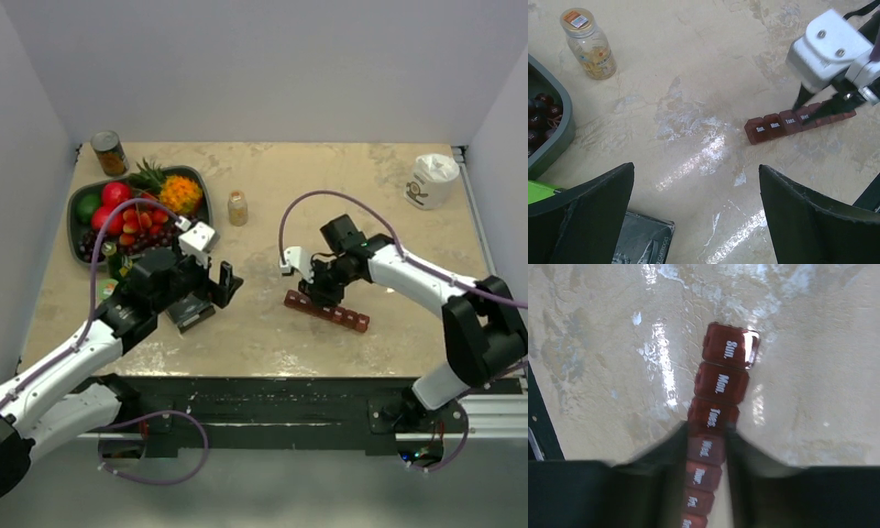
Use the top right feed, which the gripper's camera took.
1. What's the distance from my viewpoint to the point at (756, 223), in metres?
0.30 metres
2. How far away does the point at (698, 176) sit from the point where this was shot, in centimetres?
31 centimetres
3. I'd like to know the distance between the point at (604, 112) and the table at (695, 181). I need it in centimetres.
17 centimetres
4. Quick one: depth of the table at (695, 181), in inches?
12 inches
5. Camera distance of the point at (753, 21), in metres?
0.44 metres
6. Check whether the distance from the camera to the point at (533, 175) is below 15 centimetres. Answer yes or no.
no
